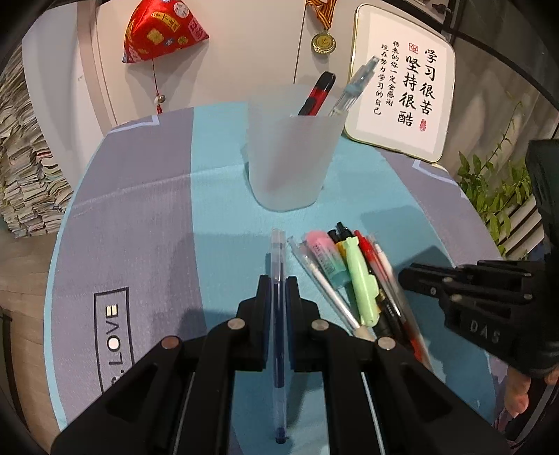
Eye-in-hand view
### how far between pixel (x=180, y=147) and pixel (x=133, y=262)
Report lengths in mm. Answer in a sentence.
The direct distance between pixel (x=180, y=147) and pixel (x=133, y=262) works out to 158 mm.

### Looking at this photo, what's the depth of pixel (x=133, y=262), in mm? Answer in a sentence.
The estimated depth of pixel (x=133, y=262) from the camera is 147 mm.

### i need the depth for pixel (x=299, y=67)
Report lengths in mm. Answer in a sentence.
Pixel (x=299, y=67) is at a depth of 452 mm.

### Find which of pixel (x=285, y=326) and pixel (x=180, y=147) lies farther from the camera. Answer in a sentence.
Between pixel (x=285, y=326) and pixel (x=180, y=147), the one lying at greater depth is pixel (x=180, y=147).

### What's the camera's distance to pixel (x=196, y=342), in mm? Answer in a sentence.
From the lens, pixel (x=196, y=342) is about 69 mm away.

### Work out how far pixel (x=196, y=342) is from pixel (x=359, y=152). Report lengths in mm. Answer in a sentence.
The distance from pixel (x=196, y=342) to pixel (x=359, y=152) is 284 mm.

